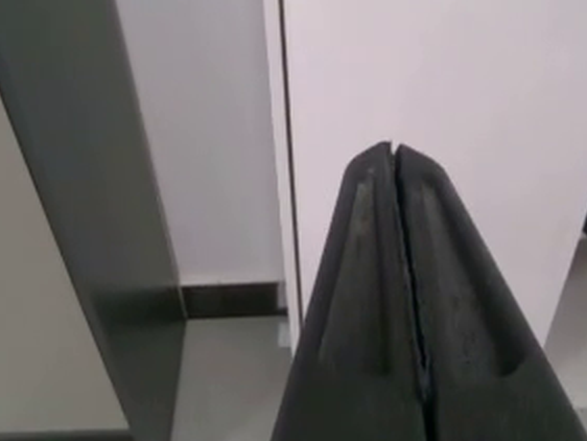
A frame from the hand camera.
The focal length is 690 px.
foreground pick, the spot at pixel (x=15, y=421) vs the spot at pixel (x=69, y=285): The spot at pixel (x=69, y=285)
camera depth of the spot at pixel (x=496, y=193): 0.605 metres
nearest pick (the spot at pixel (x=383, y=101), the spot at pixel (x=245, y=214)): The spot at pixel (x=383, y=101)
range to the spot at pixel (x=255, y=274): 1.089 metres
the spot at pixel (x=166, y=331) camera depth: 0.993 metres
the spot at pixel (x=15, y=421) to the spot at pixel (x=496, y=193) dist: 0.616 metres
